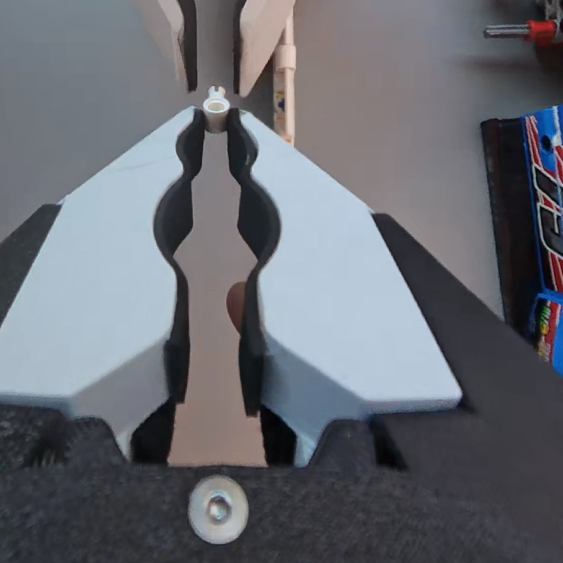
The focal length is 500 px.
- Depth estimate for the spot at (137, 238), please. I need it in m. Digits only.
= 0.086
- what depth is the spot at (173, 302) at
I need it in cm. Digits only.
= 7.8
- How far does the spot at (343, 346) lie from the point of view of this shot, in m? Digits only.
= 0.076
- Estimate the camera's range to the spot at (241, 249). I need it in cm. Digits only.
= 19.8
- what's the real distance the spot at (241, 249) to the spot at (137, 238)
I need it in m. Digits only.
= 0.112
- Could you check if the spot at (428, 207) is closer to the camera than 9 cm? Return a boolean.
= false
